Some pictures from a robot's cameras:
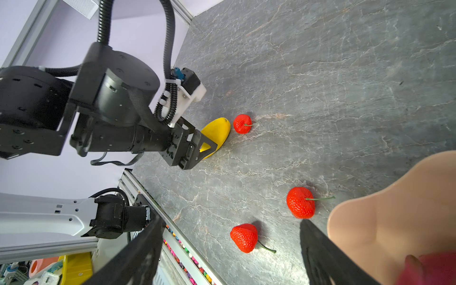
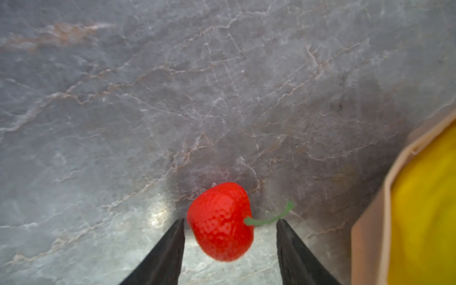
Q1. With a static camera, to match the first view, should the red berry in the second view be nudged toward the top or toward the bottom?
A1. Toward the top.

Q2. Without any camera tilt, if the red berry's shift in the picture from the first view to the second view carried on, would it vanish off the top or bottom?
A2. Bottom.

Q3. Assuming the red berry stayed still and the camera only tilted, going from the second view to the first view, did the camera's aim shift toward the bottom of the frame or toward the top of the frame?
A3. Toward the bottom of the frame.

